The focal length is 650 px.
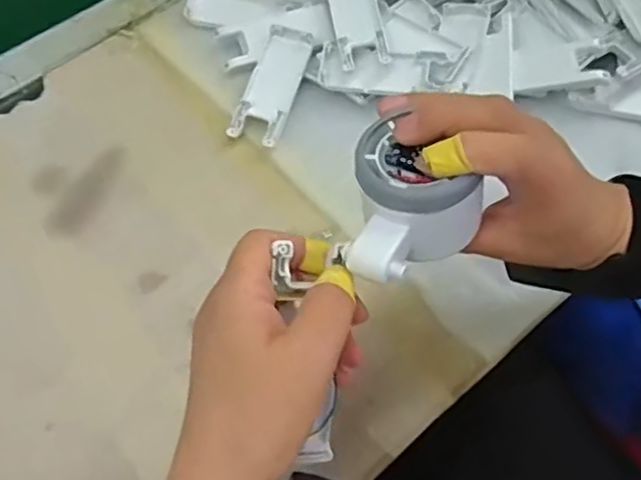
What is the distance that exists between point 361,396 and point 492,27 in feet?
1.03

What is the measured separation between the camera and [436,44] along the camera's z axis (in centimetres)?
51.5

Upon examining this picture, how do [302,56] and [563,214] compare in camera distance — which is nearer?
[563,214]

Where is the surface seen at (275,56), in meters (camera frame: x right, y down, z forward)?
(-0.036, -0.148, 0.514)

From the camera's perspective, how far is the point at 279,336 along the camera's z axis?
0.27 meters

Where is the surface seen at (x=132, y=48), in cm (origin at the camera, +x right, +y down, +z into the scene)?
(-15.9, -16.3, 53.7)

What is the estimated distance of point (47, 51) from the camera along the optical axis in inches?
21.12

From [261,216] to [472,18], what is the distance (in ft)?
0.77

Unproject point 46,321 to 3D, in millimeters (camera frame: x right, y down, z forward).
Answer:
(-185, 55, 437)

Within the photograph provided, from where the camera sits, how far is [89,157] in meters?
0.50

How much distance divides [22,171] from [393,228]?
1.072ft

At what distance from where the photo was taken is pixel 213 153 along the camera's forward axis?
49.9 centimetres

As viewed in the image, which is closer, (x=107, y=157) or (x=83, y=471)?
(x=83, y=471)

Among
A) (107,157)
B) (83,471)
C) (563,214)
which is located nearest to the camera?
(563,214)

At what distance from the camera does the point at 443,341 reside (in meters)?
0.44

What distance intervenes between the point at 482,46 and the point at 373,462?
1.063ft

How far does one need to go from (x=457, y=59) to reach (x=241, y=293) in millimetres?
315

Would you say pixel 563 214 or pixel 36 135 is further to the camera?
pixel 36 135

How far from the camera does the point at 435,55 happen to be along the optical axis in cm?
50.2

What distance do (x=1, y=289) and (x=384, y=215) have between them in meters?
0.29

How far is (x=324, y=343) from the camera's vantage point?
267 millimetres

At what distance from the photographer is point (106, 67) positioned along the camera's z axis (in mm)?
530

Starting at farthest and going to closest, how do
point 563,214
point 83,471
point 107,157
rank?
point 107,157, point 83,471, point 563,214
